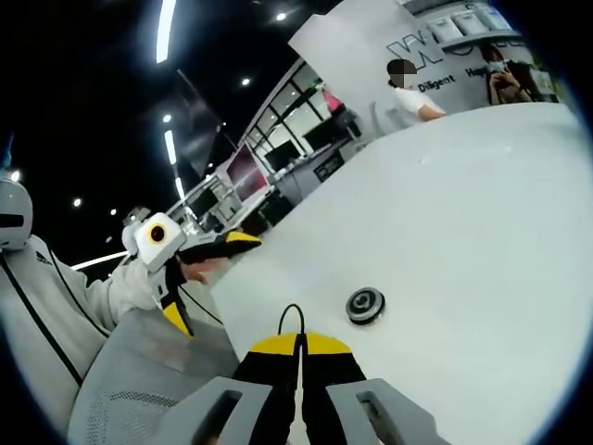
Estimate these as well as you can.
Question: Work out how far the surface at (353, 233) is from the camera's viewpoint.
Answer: It's about 14.0 in away.

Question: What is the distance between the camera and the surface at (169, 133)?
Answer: It's roughly 80.2 in from the lens.

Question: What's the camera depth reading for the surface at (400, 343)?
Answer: Roughly 5.6 in from the viewpoint.

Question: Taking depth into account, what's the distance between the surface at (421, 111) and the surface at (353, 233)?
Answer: 40.2 in

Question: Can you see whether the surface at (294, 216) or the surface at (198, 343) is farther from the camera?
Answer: That would be the surface at (294, 216).

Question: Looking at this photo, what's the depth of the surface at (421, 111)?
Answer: It's 31.1 in away.

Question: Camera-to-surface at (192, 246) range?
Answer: About 10.0 in.

